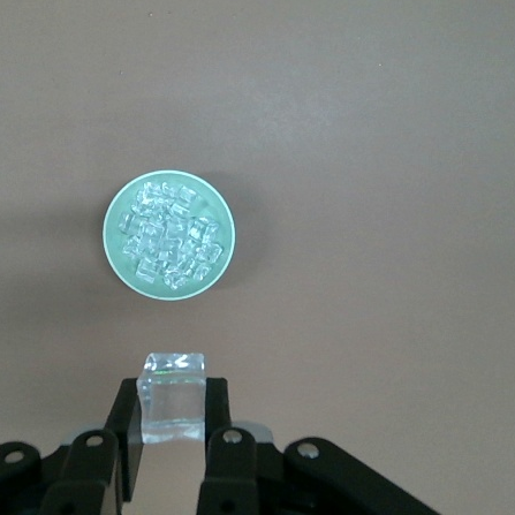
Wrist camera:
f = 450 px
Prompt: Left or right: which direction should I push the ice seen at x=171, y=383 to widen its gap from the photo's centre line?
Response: Left.

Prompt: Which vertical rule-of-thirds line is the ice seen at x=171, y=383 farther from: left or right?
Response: Right.

